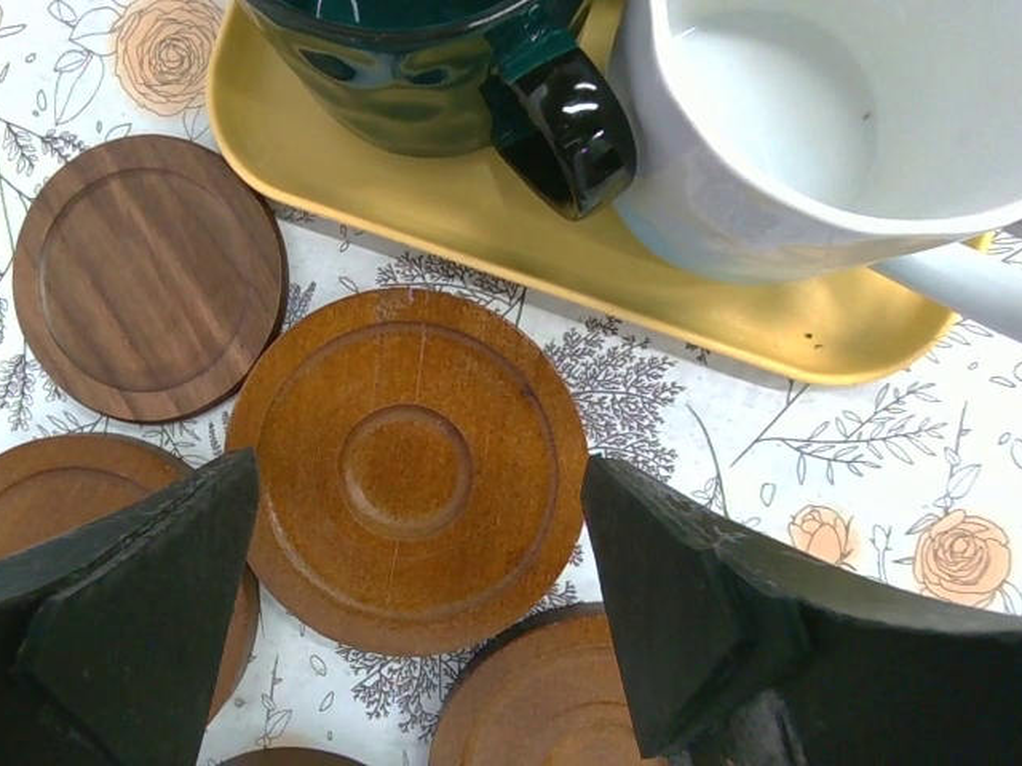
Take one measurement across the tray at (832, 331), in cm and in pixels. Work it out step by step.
Real size: about 20.9 cm
Opposite edges: (210, 80), (891, 371)
Size in the image = sqrt((891 - 210)^2 + (371 - 80)^2) = 741 px
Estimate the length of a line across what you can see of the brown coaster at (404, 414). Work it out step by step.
Real size: about 10.8 cm
Opposite edges: (377, 290), (445, 649)
Size in the image = sqrt((445 - 377)^2 + (649 - 290)^2) = 365 px
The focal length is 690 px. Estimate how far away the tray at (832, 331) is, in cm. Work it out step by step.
Depth = focal length * real size / size in the image = 690 * 20.9 / 741 = 19.5 cm
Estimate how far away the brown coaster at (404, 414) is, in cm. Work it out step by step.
Depth = focal length * real size / size in the image = 690 * 10.8 / 365 = 20.4 cm
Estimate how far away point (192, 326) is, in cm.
21.2
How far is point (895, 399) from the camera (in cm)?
19.7
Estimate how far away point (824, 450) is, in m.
0.200
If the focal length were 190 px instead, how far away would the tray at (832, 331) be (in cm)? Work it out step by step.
Depth = focal length * real size / size in the image = 190 * 20.9 / 741 = 5.4 cm
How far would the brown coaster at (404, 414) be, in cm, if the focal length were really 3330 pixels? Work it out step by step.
Depth = focal length * real size / size in the image = 3330 * 10.8 / 365 = 98.5 cm
